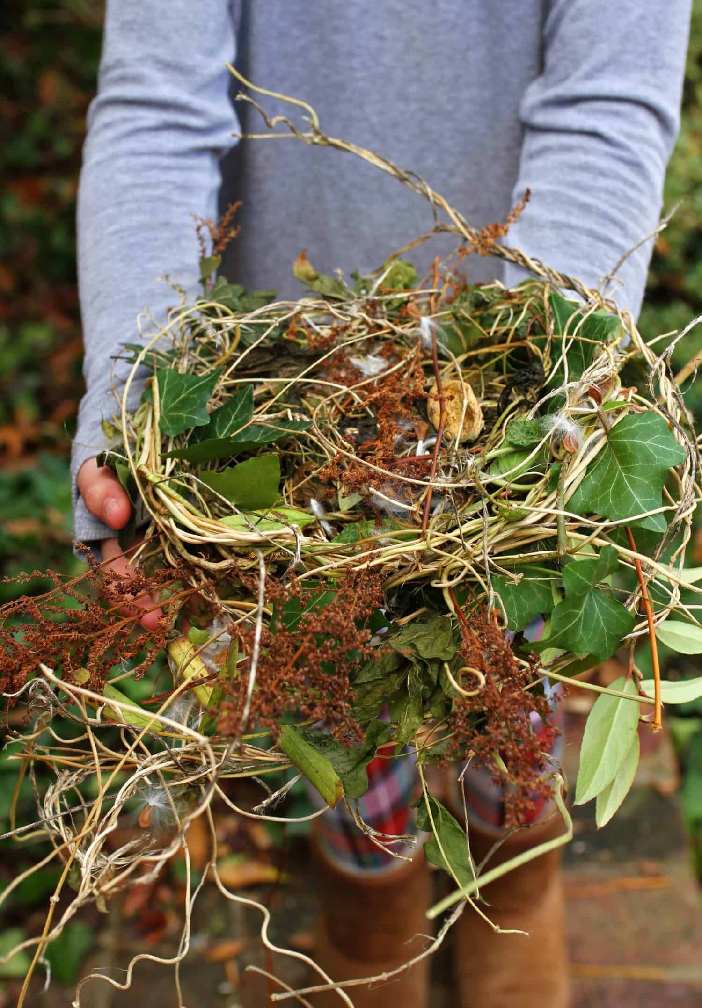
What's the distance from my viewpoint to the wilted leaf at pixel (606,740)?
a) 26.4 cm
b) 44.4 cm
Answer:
b
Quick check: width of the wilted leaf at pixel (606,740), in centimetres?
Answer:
2.1 cm
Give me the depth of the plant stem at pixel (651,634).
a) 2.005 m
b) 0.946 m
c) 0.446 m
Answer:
c
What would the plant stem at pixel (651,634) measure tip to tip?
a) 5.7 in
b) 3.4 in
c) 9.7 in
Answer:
b
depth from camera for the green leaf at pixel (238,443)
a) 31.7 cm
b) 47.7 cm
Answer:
b
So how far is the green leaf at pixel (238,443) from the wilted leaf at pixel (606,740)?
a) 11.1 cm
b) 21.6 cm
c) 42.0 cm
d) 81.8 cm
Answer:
b
